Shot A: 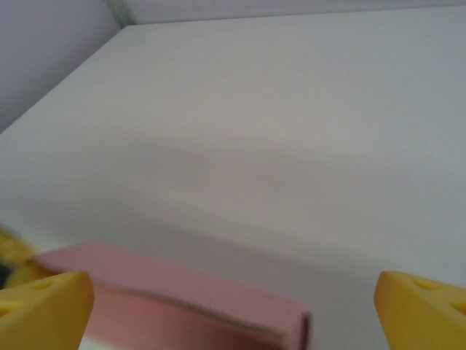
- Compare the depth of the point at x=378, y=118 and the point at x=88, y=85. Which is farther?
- The point at x=88, y=85.
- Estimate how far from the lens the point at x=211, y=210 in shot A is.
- The point at x=211, y=210 in shot A sits about 11.8in away.
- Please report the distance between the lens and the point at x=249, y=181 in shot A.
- Close to 12.3in.
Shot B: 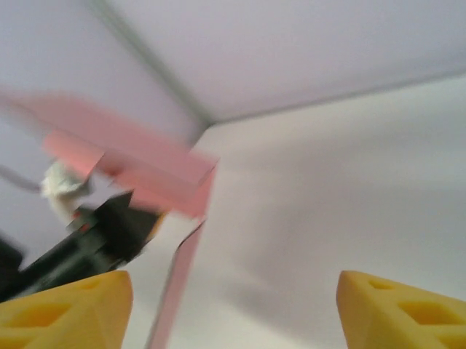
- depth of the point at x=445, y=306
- That's 2.7in.
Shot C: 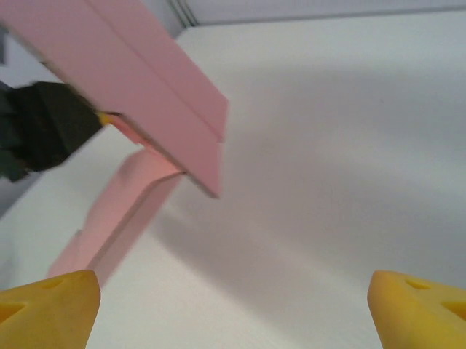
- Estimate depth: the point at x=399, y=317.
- It's roughly 3.1in from the lens.
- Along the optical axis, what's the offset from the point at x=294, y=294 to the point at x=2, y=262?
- Approximately 10.1in.
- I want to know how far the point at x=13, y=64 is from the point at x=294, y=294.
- About 27.4in, straight-line.
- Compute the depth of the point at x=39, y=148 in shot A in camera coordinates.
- It's 18.2in away.
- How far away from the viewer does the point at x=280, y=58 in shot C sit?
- About 19.1in from the camera.
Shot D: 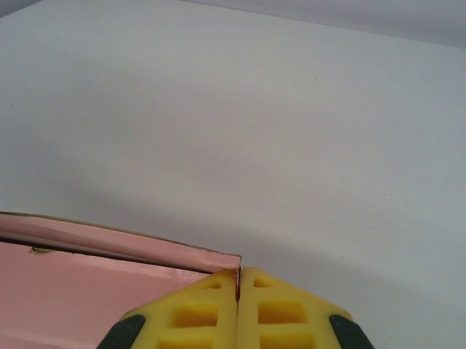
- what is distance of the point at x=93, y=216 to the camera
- About 9.6in from the camera.
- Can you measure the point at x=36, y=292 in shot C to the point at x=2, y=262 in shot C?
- It comes to 23.2in.
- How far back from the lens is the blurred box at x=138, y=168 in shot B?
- Approximately 7.6in.
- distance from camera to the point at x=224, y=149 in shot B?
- I'd say 29.3in.
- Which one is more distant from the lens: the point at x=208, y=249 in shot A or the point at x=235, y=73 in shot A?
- It would be the point at x=235, y=73 in shot A.
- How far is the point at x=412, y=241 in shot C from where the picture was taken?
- Maybe 9.4in.
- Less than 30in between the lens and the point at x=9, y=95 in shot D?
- yes
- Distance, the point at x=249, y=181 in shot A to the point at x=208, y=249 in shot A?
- approx 3.4in
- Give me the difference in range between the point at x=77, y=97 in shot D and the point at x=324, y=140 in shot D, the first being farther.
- Roughly 2.2in.
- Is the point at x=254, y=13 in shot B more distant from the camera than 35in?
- no
